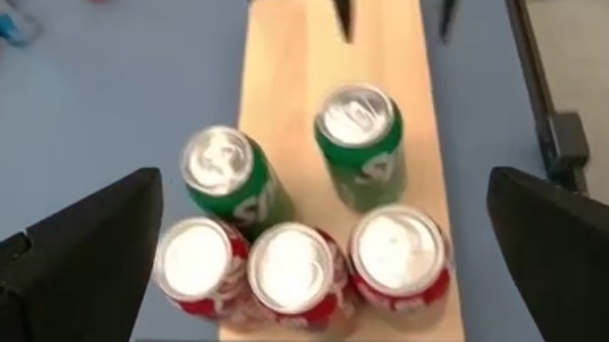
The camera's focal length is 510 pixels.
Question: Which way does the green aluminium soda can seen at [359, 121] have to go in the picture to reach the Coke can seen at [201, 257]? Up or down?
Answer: down

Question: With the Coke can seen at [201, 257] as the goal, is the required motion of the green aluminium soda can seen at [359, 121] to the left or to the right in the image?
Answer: left

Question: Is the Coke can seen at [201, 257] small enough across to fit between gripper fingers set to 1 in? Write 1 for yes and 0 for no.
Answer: 0

